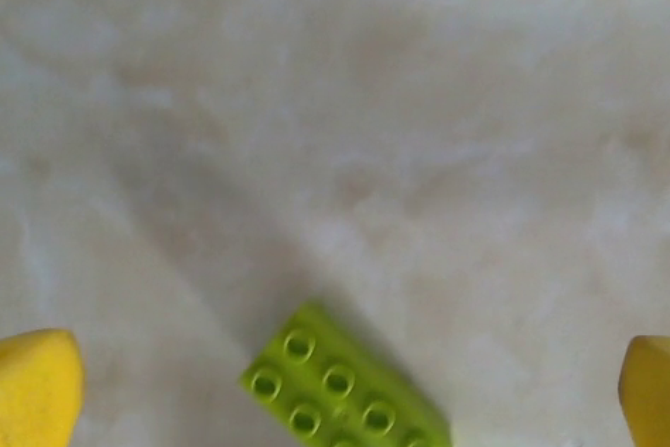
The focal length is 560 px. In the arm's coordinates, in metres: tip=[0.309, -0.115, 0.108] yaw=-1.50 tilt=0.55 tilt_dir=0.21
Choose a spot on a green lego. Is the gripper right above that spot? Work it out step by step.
Green lego: pixel (345, 409)
Going straight down, the gripper lands at: (375, 283)
Offset right in the picture: about -0.009 m
Offset up in the picture: about -0.036 m
Picture right, in the arm's axes = (cos(yaw), sin(yaw)) = (cos(-1.50), sin(-1.50)) = (0.071, -0.997)
Picture up, in the arm's axes = (-sin(yaw), cos(yaw)) = (0.997, 0.071)
Move = offset right * picture right + offset up * picture up = -0.009 * (0.071, -0.997) + (-0.036) * (0.997, 0.071) = (-0.037, 0.006) m
New position = tip + move = (0.309, -0.115) + (-0.037, 0.006) = (0.272, -0.109) m
Length of the move = sqrt((-0.037)^2 + 0.006^2) = 0.037 m
Lined up (within 0.02 m)? 0.037 >= 0.02, so no
